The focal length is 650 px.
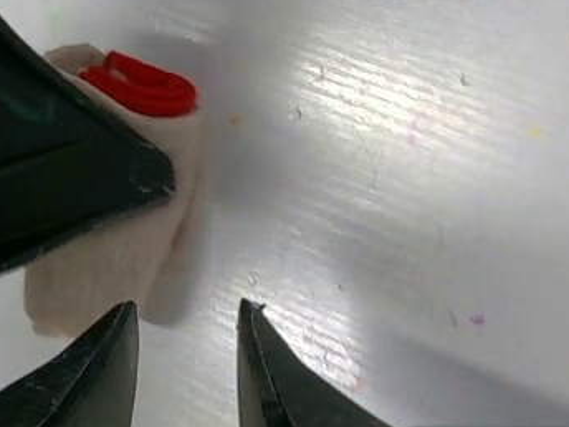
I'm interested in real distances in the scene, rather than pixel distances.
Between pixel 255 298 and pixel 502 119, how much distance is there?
91 mm

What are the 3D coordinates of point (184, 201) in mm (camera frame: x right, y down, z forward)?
(-33, -4, 211)

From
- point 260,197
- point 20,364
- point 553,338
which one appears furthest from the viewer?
point 20,364

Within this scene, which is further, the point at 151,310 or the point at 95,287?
the point at 151,310

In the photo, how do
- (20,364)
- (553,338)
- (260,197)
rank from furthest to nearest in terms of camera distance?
(20,364) > (260,197) > (553,338)

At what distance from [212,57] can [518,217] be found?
0.11 meters

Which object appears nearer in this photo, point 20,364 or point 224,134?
point 224,134

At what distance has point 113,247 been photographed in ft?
0.65

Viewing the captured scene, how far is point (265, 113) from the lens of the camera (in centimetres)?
21.3

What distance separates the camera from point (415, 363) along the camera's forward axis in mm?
194

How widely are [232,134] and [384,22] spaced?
0.192 feet

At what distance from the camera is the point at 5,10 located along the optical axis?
25.7 centimetres

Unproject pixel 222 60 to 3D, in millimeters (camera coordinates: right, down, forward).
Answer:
(-21, -51, 219)

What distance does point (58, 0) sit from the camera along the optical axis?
246mm

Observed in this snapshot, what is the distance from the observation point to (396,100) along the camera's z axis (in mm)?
197

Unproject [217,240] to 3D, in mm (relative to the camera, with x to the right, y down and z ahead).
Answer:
(-23, 9, 219)

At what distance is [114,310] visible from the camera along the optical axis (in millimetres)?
136

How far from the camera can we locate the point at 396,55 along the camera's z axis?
19.7 cm

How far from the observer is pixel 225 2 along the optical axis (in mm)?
219

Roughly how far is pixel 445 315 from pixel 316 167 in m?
0.06

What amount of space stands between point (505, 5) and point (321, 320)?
4.08 inches

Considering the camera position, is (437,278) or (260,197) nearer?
(437,278)

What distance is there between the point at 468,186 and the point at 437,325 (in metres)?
0.04
